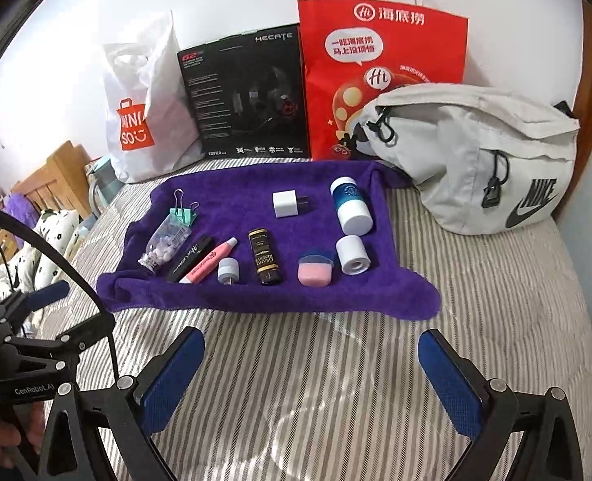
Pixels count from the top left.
Query: which one closer to camera, the spot at (117,159) or the grey pouch at (478,154)?
Result: grey pouch at (478,154)
Query: The spot at (127,148) — depth, in m? A rough figure will do.
Result: 0.38
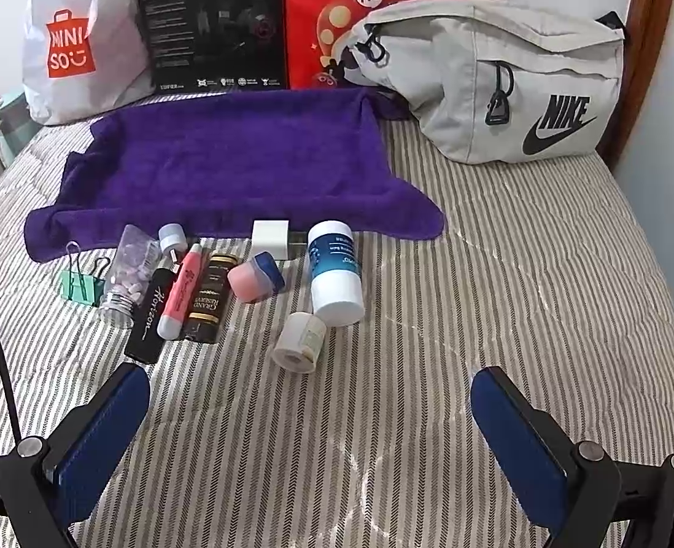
Query: The pink-capped tube at (179,298) — depth, in m? A rough figure will do.
Result: 0.27
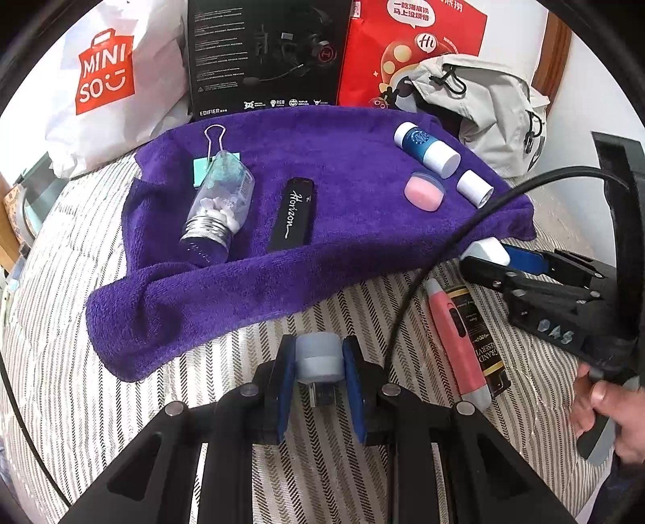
Query: The fuzzy purple towel at (346,225) — depth, in m? A rough figure will do.
Result: 0.17
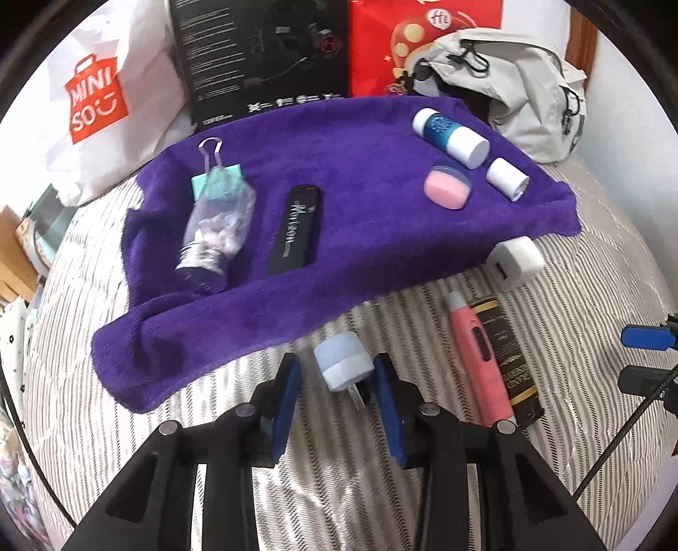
Query: The pale blue plug adapter at (343,365) — depth, in m? A rough figure will do.
Result: 0.11
